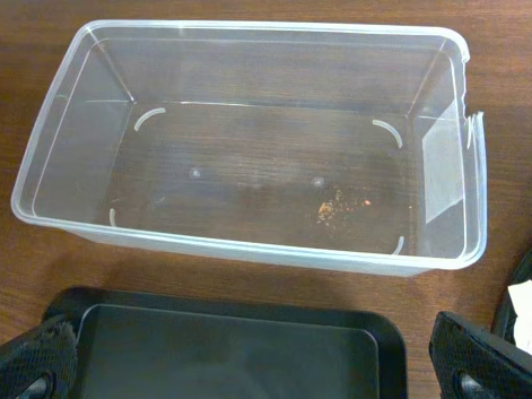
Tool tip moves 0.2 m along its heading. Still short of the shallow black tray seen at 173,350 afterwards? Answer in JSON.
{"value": false}
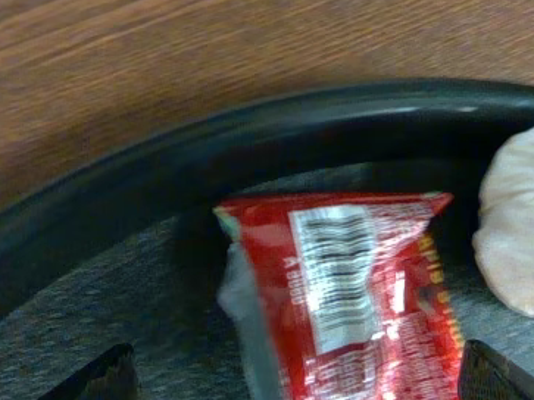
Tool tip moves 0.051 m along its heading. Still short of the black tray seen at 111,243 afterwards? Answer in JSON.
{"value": false}
